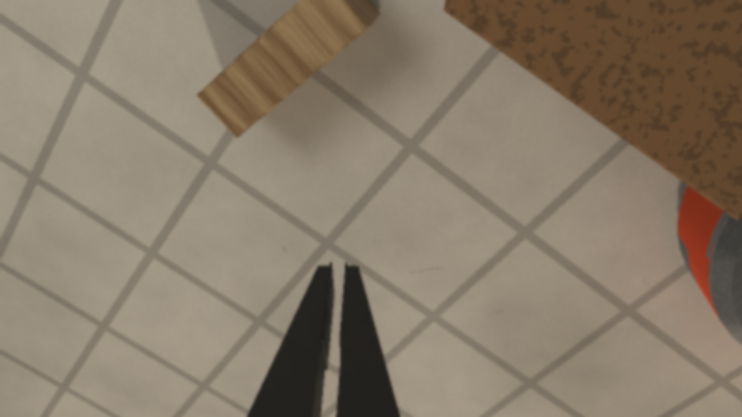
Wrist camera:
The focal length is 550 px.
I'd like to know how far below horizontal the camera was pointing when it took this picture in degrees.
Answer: approx. 60°
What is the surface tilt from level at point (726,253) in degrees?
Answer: approx. 45°
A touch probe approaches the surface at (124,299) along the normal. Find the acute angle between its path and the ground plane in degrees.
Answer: approx. 90°
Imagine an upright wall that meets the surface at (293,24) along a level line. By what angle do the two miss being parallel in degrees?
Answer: approx. 90°
